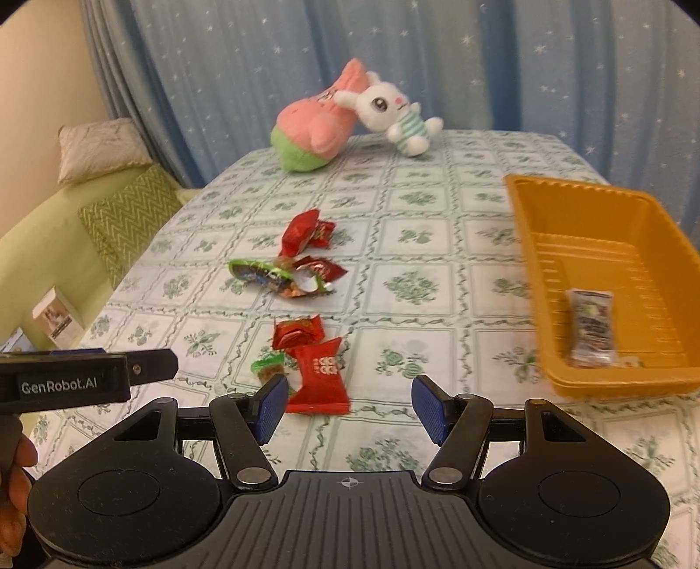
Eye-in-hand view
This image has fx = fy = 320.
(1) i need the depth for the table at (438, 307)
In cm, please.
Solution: 29.0 cm
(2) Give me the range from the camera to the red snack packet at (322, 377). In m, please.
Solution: 0.237 m
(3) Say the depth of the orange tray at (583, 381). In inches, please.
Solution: 5.6 in
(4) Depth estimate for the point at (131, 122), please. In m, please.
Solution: 1.077 m
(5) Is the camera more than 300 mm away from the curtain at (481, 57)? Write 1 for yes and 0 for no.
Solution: 1
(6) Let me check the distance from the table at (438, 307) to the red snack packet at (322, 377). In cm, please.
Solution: 12.4 cm
